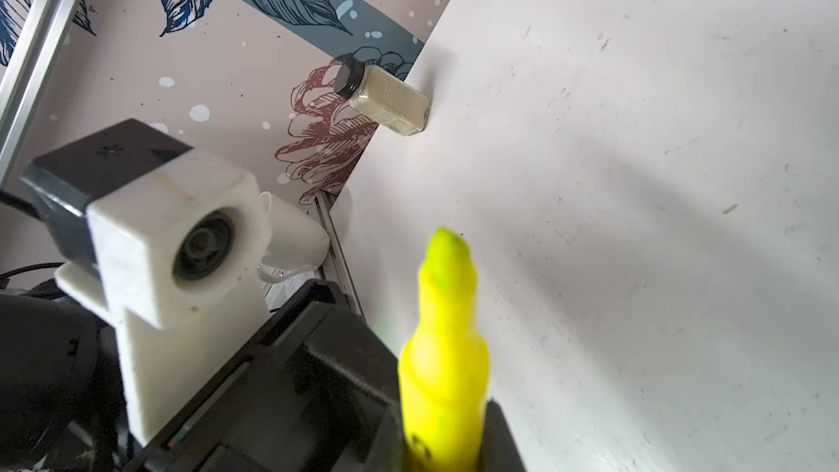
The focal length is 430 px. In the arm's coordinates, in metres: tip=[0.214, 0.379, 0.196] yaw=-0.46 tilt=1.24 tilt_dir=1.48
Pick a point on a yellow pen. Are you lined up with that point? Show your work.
Yellow pen: pixel (442, 364)
Where the gripper would land if it went straight down: (723, 460)
Gap right in the picture ≈ 0.029 m, after correcting for the viewing angle (in raw pixels, the point is left of the landing spot)
Gap up in the picture ≈ 0.003 m
Picture right, in the arm's axes = (cos(yaw), sin(yaw)) = (cos(-0.46), sin(-0.46)) = (0.896, -0.444)
Picture up, in the arm's axes = (-sin(yaw), cos(yaw)) = (0.444, 0.896)
Move = gap right × picture right + gap up × picture up = 0.029 × (0.896, -0.444) + 0.003 × (0.444, 0.896) = (0.027, -0.010) m
Target = tip + move = (0.214, 0.379) + (0.027, -0.010) = (0.241, 0.369) m
Distance to move = √(0.027² + (-0.010)²) = 0.029 m
Lined up (within 0.02 m)? 0.029 ≥ 0.02, so no
